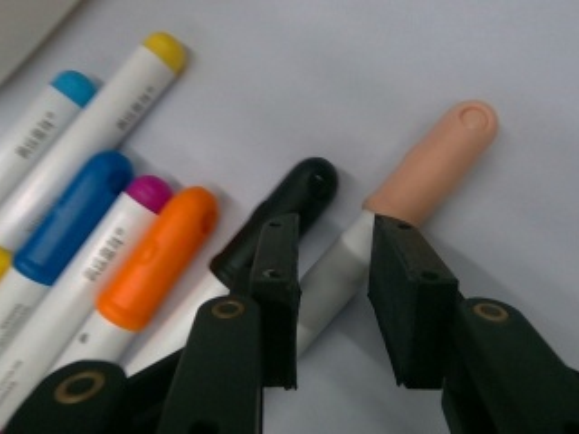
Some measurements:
Question: Compare the depth of the black-capped marker located at (284,207) and the point at (232,116); which is closer to the camera? Answer in JSON.
Answer: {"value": "black-capped marker located at (284,207)"}

Question: How far is the peach-capped marker located at (433,167) from me, looking through this camera in mm? A rough figure will do. Answer in JSON.
Answer: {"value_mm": 113}

Question: Looking at this photo, is the point at (382,357) or the point at (67,28) farther from where the picture was taken? Answer in JSON.
Answer: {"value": "point at (67,28)"}

Question: the point at (46,120) further from lens than the point at (321,324)
Answer in JSON.
Answer: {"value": true}

